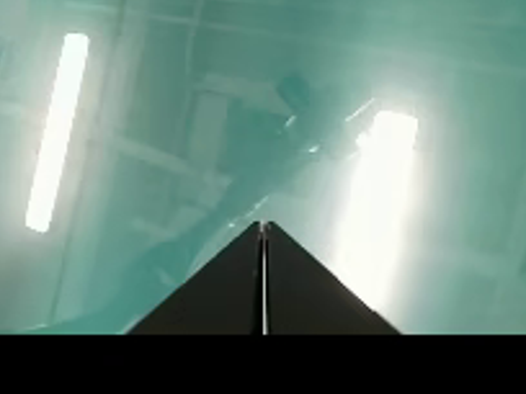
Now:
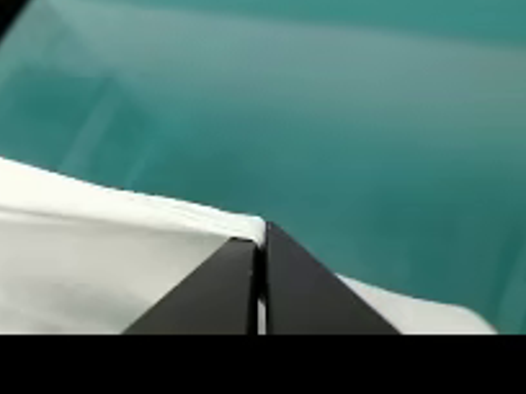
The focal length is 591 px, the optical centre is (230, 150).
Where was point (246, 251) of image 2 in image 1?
on the gripper
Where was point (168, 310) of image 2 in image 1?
on the gripper
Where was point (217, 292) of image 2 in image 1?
on the gripper
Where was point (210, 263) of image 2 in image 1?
on the gripper
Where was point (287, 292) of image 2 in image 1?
on the gripper
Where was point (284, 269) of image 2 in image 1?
on the gripper
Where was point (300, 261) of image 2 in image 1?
on the gripper
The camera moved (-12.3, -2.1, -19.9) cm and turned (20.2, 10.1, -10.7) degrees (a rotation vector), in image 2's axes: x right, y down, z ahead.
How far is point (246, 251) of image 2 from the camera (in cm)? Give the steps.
Match in image 1: it moves with the camera, so can't triangulate
Depth ≈ 14.1 cm
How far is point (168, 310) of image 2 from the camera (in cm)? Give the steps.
Match in image 1: it moves with the camera, so can't triangulate
Depth ≈ 11.1 cm
